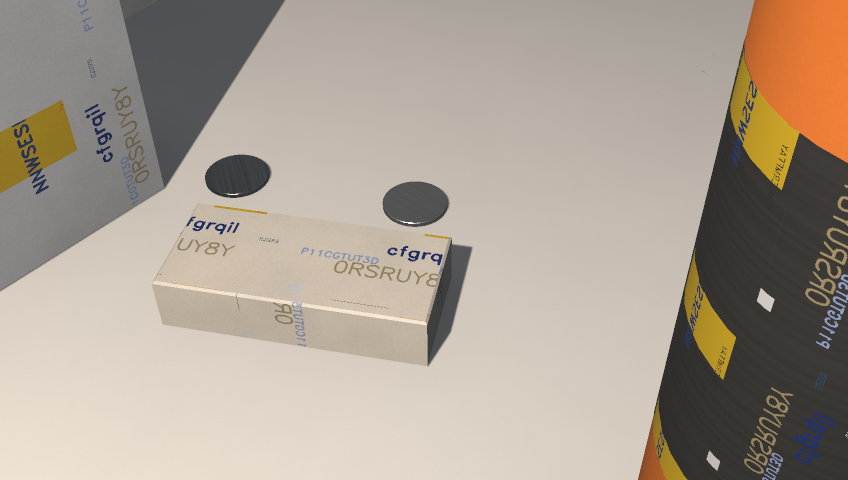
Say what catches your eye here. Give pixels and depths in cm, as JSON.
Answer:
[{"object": "coin", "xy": [237, 176], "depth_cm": 38.9}]

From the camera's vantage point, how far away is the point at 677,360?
0.225m

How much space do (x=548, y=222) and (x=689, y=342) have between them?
6.25 inches

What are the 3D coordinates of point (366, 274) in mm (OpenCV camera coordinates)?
(-19, 11, 321)

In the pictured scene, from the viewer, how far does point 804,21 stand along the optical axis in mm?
153

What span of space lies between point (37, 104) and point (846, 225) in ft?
0.848

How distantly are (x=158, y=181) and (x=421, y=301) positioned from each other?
0.430 ft

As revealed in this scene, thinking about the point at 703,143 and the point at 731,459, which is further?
the point at 703,143

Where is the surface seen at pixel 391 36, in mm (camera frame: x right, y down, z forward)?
(-15, -97, 470)

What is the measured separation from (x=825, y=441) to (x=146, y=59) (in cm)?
35.8

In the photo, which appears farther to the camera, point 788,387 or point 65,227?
point 65,227

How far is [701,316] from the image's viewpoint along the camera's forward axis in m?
0.207

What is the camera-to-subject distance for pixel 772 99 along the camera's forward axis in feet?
0.543

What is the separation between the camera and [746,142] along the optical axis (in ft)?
0.580

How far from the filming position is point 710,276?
200 millimetres

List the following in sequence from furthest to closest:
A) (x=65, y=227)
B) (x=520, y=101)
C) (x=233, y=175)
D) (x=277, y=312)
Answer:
(x=520, y=101), (x=233, y=175), (x=65, y=227), (x=277, y=312)

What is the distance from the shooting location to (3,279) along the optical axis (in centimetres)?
34.5

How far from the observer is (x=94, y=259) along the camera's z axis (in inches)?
14.09
